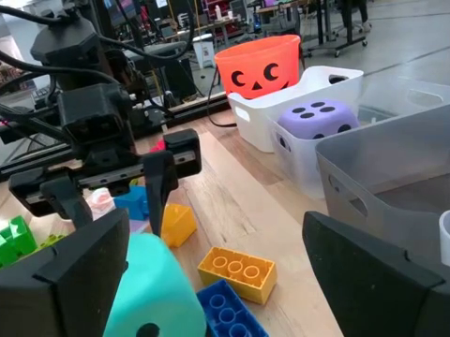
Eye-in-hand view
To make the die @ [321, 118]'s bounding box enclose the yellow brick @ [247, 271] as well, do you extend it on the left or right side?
left
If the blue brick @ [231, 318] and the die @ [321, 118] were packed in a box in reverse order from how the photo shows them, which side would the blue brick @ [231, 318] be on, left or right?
right
